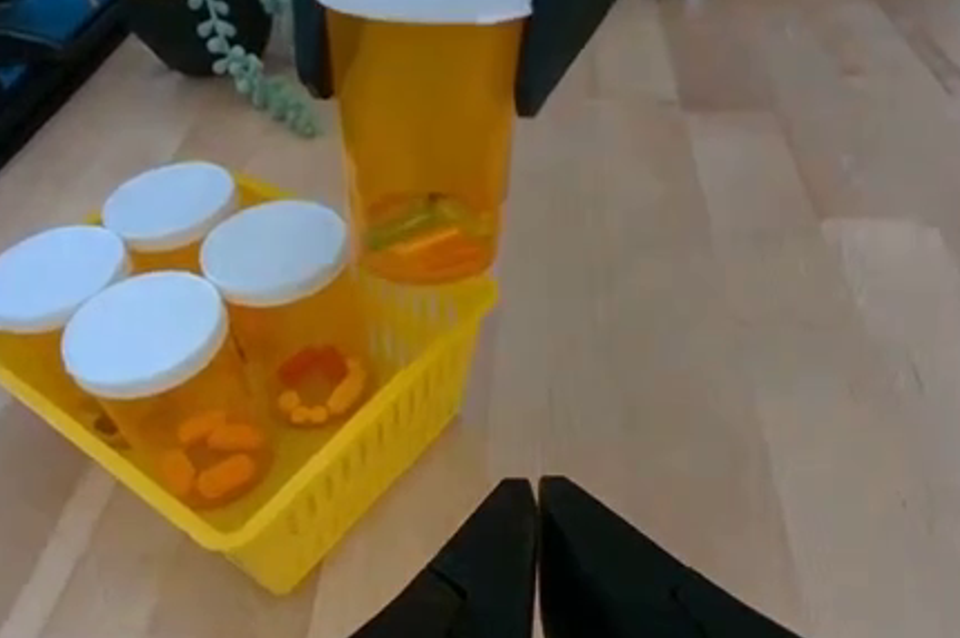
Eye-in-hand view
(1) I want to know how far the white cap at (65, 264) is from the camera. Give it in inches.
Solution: 8.7
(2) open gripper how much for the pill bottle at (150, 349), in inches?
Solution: 1.5
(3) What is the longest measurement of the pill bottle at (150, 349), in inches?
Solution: 2.9
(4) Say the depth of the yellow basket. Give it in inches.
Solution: 7.3
